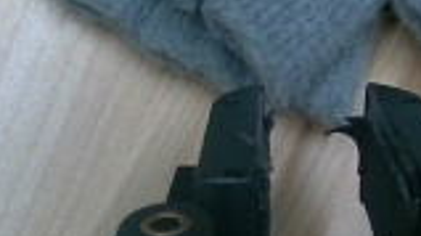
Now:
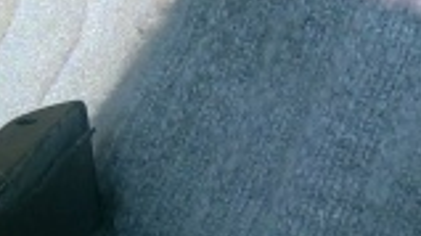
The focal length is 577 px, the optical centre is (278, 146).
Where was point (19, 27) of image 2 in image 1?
out of view
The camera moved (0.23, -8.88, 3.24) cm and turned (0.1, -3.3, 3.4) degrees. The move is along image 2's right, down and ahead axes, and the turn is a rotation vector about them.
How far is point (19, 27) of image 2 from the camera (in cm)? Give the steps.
Match in image 1: out of view, so can't triangulate
Depth by eye ≈ 11.7 cm
